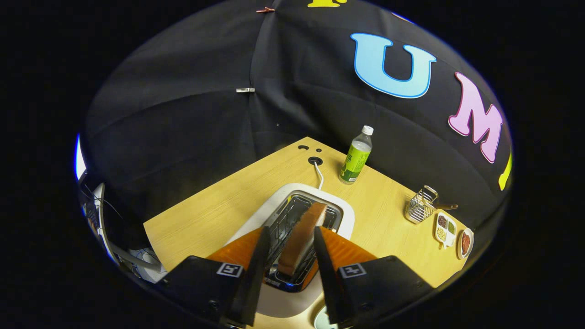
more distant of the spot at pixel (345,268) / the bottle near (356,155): the bottle near (356,155)
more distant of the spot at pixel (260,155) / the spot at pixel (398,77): the spot at pixel (260,155)
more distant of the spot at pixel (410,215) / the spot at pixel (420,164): the spot at pixel (420,164)
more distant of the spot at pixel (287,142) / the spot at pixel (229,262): the spot at pixel (287,142)
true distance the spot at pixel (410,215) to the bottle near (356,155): 29.1 centimetres
